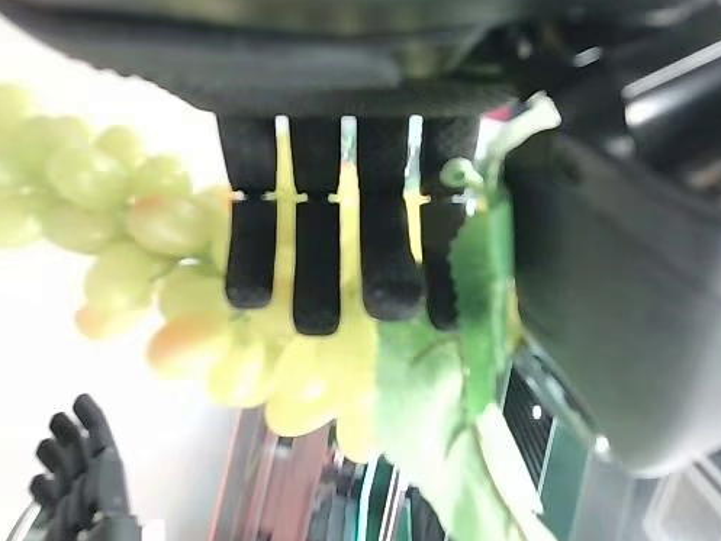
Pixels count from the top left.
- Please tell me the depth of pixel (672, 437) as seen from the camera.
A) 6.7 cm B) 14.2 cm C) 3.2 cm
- A)
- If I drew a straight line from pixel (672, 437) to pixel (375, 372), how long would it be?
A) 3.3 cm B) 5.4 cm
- B)
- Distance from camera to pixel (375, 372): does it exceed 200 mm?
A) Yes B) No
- B)
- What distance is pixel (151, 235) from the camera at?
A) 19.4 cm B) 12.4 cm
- B)
